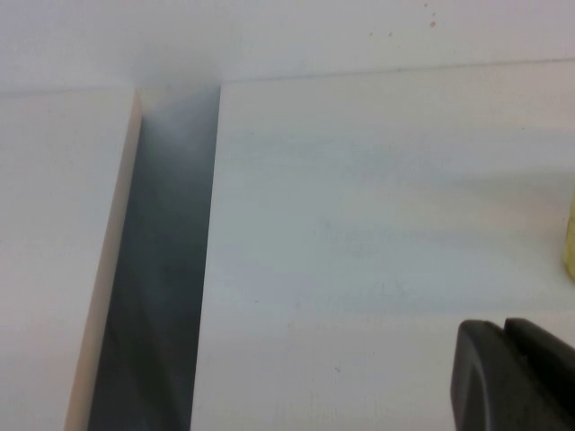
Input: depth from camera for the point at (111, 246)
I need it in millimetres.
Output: About 412mm from the camera.
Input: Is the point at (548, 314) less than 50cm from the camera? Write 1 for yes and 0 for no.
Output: 1
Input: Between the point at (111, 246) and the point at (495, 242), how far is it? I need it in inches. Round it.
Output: Looks like 11in.
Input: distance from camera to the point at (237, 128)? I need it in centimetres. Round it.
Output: Roughly 52cm from the viewpoint.
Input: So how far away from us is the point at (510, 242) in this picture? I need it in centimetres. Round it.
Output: 37cm or so.
